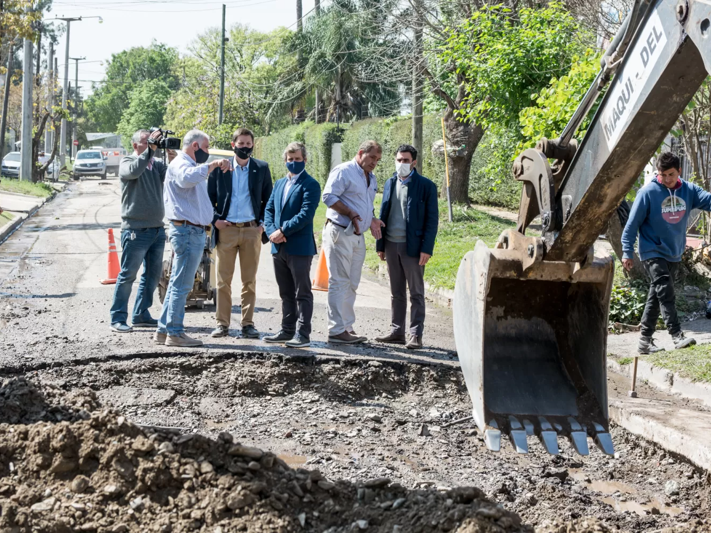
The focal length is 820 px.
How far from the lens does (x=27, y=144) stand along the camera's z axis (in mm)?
31427

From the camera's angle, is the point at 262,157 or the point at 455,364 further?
the point at 262,157

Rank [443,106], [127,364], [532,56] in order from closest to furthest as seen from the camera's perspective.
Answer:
[127,364]
[532,56]
[443,106]

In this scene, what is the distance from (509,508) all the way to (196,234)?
431 cm

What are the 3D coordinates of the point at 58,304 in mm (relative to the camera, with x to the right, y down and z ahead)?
(-3704, 480, 10257)

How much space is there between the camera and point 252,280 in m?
8.42

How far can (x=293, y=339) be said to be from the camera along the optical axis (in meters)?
7.99

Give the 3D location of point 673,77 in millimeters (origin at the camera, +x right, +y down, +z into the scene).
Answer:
(1344, -798, 3479)

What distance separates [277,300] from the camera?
10.9 meters

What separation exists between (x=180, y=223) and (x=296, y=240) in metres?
1.11

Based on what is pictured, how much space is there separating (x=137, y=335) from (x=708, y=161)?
8.80 m

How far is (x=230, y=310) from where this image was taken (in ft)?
27.2

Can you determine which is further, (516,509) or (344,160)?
(344,160)

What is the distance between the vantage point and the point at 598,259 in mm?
4510

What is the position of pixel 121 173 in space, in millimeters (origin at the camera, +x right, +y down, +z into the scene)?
(-2367, -941, 8325)

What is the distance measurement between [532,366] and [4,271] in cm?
1079

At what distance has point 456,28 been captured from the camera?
53.8 feet

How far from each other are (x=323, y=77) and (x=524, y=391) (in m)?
37.1

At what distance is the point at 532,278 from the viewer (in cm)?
447

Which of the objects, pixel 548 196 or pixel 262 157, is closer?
pixel 548 196

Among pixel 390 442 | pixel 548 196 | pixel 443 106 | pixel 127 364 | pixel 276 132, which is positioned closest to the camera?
pixel 548 196

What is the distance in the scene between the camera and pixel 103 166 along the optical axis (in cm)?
5018

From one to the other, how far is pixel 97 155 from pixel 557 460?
4906cm
